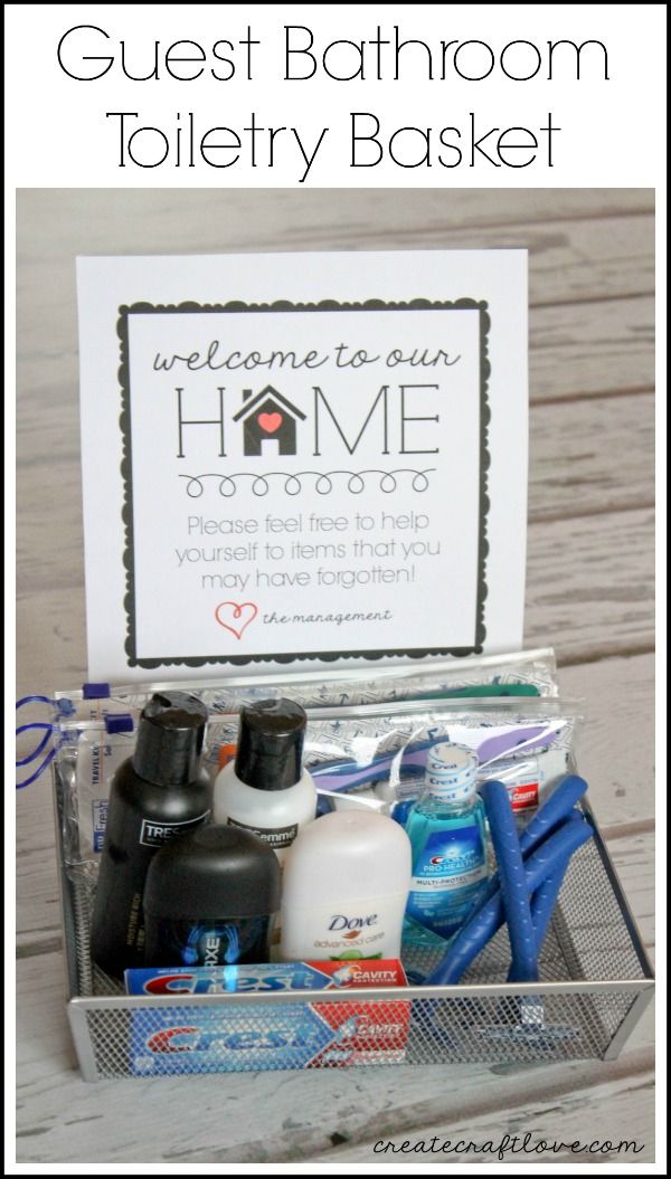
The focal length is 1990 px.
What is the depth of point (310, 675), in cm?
95.6
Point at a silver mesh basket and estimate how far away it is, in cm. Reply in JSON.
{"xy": [380, 1017], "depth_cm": 79.7}
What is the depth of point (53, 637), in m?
1.023
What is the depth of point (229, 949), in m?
0.784
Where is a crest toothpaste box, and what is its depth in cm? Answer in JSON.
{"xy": [265, 1021], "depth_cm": 79.8}
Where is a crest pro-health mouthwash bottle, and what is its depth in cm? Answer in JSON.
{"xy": [446, 840], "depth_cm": 84.3}
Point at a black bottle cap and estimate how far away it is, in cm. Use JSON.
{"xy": [214, 876], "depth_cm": 76.5}
